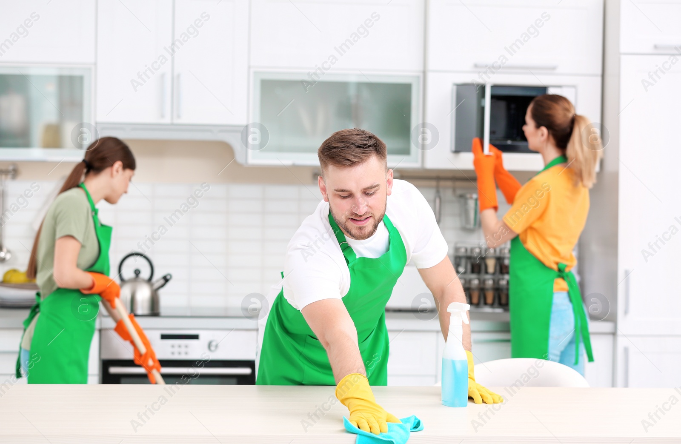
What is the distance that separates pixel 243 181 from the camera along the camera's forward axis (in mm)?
2789

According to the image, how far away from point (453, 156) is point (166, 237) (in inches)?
54.8

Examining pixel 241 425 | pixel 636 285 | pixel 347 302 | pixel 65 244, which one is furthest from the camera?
pixel 636 285

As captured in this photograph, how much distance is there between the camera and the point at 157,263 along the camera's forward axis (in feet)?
9.00

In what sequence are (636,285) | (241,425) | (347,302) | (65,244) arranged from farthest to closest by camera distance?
(636,285)
(65,244)
(347,302)
(241,425)

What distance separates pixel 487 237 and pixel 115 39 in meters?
1.76

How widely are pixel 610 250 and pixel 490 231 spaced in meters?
0.56

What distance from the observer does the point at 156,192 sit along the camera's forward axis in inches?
108

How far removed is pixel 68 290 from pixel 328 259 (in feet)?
4.23

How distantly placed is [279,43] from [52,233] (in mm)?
1193

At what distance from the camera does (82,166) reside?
212 cm

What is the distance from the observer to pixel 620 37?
236cm

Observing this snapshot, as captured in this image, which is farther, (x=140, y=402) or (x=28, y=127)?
(x=28, y=127)

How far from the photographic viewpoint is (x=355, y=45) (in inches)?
98.1

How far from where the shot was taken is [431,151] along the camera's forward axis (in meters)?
2.50

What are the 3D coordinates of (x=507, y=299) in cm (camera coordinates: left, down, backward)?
(-76, 36, -264)

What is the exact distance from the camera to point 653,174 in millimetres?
2357

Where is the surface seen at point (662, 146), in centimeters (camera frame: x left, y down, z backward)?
(-132, -31, -236)

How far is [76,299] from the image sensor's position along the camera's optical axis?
2.07 m

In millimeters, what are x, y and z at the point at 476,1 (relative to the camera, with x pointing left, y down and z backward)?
(-584, -946, -2473)

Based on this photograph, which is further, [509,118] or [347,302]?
[509,118]

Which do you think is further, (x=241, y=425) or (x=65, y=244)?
(x=65, y=244)

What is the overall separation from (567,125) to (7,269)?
8.38 ft
